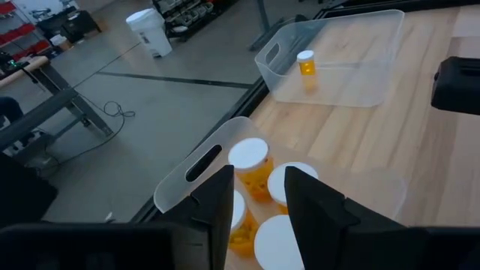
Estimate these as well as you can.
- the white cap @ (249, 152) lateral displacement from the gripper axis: left: 2 mm
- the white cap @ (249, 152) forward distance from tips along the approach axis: 149 mm
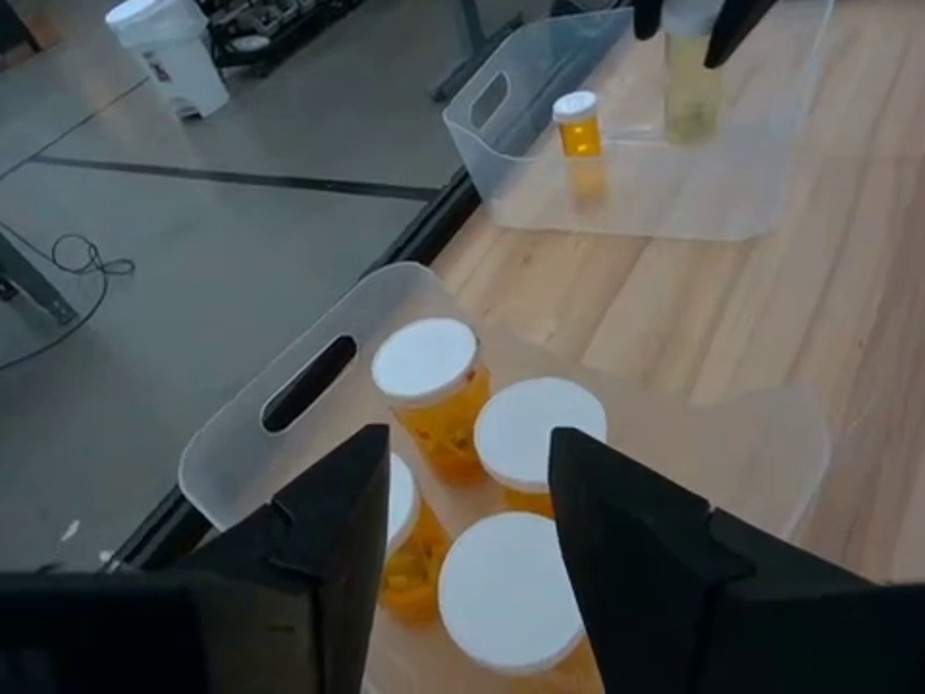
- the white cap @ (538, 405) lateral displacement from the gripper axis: right: 31 mm
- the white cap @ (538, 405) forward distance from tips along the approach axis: 112 mm
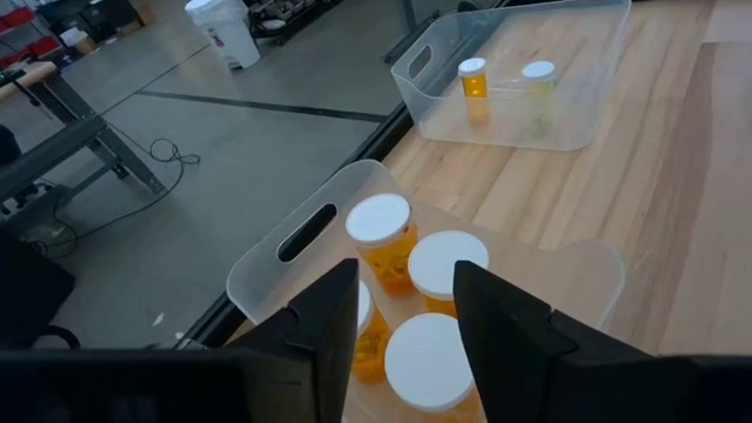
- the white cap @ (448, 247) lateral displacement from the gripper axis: right: 31 mm
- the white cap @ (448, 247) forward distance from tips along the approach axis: 112 mm
